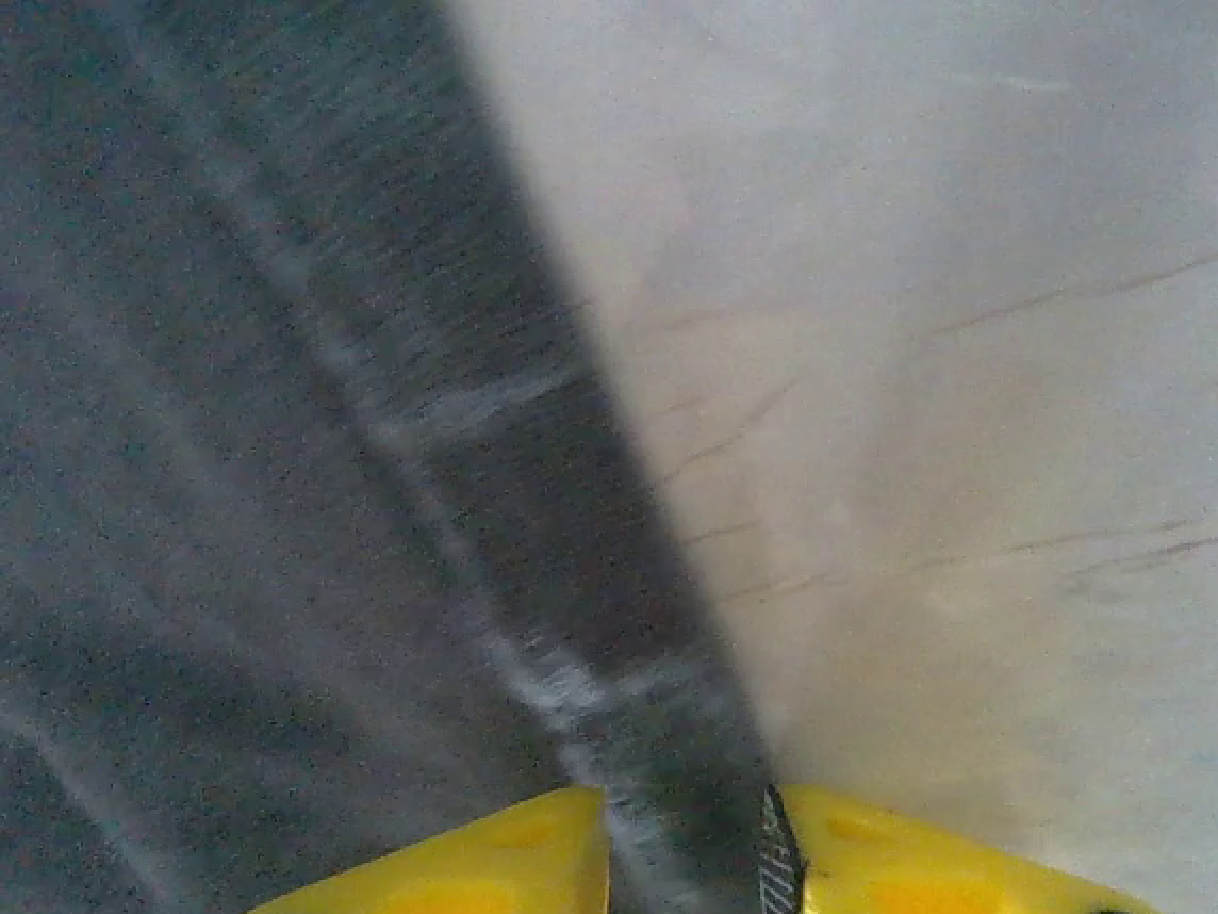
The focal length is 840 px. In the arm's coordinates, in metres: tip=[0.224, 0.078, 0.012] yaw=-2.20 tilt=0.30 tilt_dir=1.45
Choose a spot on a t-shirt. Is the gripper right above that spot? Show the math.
T-shirt: pixel (258, 533)
Where the gripper would land: (696, 791)
Error right in the picture ≈ -0.048 m
Error up in the picture ≈ 0.029 m
Picture right, in the arm's axes = (cos(yaw), sin(yaw)) = (cos(-2.20), sin(-2.20)) = (-0.589, -0.808)
Picture up, in the arm's axes = (-sin(yaw), cos(yaw)) = (0.808, -0.589)
Move = error right * picture right + error up * picture up = -0.048 * (-0.589, -0.808) + 0.029 * (0.808, -0.589) = (0.052, 0.022) m
Goal = tip + move = (0.224, 0.078) + (0.052, 0.022) = (0.276, 0.100) m
Length of the move = sqrt(0.052^2 + 0.022^2) = 0.056 m
Lined up (within 0.02 m)? 0.056 >= 0.02, so no
